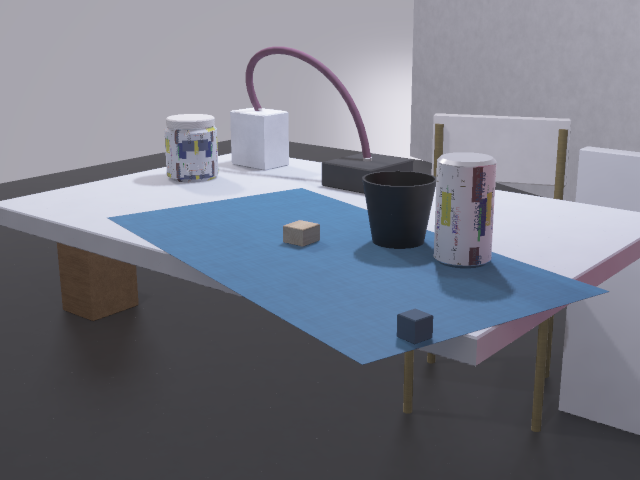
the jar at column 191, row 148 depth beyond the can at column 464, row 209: 0.44 m
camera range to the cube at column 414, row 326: 0.77 m
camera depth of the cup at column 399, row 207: 1.03 m
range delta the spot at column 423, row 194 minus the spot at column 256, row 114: -0.46 m
